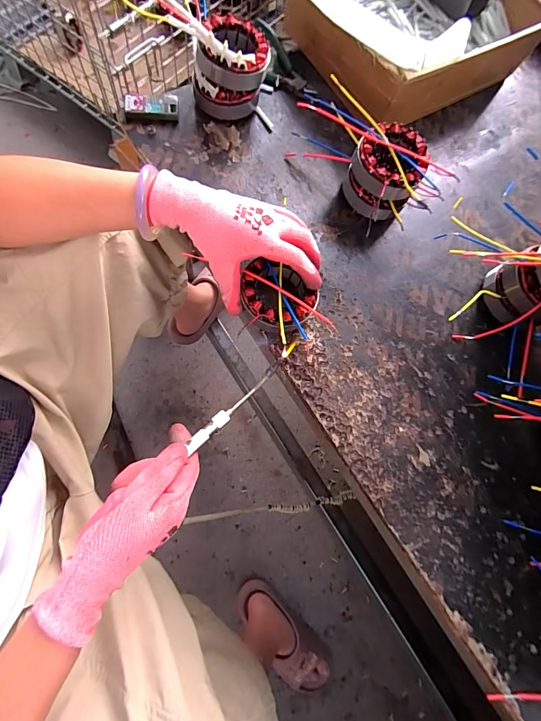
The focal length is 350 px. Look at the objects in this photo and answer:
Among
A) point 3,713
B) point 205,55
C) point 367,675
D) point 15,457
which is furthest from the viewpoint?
point 367,675

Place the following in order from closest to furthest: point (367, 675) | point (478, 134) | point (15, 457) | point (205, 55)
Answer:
point (15, 457), point (205, 55), point (478, 134), point (367, 675)

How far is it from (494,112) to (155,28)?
814mm

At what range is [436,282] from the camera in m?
0.458

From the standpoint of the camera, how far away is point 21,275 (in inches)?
14.03

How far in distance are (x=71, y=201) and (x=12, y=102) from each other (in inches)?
47.46

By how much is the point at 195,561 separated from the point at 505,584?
0.651 metres

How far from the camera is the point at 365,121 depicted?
15.94 inches

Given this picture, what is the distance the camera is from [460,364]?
17.18 inches

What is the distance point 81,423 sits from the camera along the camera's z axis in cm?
45.7

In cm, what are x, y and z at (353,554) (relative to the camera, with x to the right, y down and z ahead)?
(16.6, 38.3, 73.8)

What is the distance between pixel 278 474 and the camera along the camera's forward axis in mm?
902

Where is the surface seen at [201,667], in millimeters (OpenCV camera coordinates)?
(-85, 374, 458)

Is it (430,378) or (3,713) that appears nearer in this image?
(3,713)

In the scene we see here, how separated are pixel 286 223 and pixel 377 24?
0.838ft

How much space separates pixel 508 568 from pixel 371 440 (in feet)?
0.616

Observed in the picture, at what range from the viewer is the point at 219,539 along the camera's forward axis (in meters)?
0.854

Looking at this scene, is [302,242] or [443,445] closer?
[302,242]

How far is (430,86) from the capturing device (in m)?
0.442

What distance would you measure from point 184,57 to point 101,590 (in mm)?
1259

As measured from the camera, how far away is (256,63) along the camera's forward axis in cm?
39.4

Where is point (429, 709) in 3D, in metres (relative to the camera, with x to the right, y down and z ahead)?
(0.337, 0.738, 0.807)
